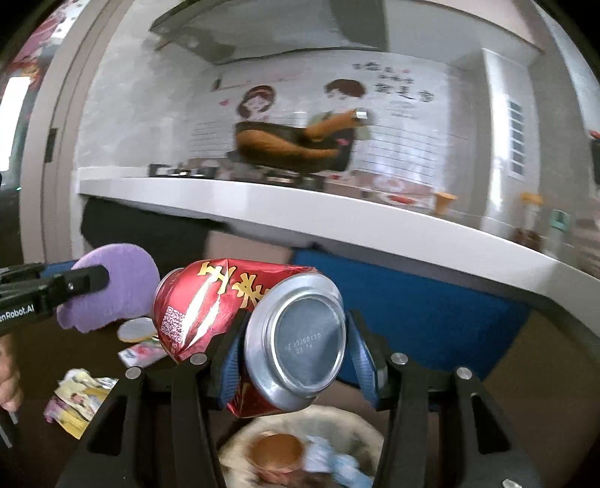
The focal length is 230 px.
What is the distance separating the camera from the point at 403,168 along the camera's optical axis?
2.468 feet

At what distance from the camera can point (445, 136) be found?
663 millimetres

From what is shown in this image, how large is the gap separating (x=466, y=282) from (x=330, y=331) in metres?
0.26

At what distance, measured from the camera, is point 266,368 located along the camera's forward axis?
0.295 feet

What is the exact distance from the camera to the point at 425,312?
27.7 cm

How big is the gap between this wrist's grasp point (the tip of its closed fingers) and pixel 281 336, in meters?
0.03

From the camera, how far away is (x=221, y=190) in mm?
329

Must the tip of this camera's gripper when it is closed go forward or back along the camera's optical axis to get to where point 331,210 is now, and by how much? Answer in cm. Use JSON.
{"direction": "forward", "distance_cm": 14.9}

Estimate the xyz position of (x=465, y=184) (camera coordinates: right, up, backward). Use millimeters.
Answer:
(633, 258, -677)

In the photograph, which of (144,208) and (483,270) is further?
(144,208)

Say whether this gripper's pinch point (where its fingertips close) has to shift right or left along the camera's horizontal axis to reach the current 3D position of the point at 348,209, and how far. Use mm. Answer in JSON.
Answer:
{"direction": "right", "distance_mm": 59}

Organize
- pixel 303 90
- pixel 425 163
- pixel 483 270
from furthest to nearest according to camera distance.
pixel 303 90
pixel 425 163
pixel 483 270

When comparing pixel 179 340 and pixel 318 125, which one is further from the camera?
pixel 318 125

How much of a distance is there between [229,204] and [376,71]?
0.87 meters

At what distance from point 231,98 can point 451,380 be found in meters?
1.24

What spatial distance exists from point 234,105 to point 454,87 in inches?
39.51

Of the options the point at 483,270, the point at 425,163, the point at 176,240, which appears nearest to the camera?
the point at 483,270

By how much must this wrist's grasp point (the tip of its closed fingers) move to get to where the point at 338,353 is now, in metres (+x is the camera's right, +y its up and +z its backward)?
(0.019, -0.015, 0.021)

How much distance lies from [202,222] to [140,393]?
362mm

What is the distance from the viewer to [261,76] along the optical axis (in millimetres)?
849

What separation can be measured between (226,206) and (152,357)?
0.32 meters

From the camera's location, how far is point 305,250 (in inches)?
12.69

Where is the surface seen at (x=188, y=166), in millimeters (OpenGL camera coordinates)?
(-581, 461, -1069)

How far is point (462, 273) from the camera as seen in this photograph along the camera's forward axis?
25.7cm

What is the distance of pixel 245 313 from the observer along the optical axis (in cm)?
10.7

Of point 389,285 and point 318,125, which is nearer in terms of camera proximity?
point 389,285

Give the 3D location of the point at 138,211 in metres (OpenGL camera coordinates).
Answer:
(-0.372, 0.097, -0.440)
